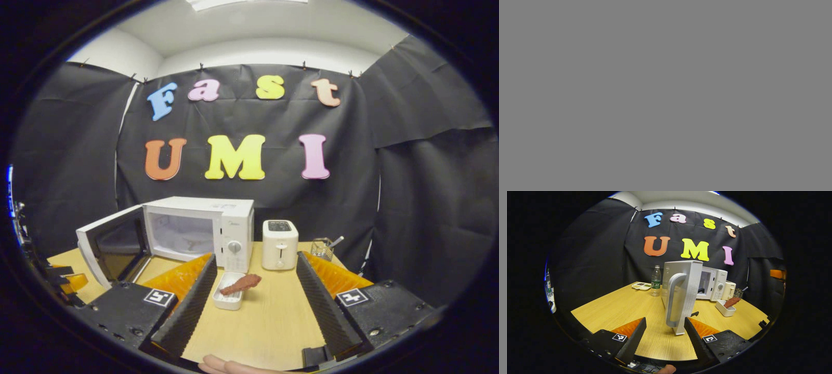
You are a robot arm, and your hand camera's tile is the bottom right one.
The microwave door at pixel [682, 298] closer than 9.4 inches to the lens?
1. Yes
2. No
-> 1. Yes
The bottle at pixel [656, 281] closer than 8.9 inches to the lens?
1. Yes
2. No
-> 2. No
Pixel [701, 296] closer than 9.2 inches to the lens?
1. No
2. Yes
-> 1. No
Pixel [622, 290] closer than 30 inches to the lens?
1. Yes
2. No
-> 1. Yes
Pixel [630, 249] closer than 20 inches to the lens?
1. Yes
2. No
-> 2. No
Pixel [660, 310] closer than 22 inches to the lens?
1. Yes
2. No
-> 1. Yes
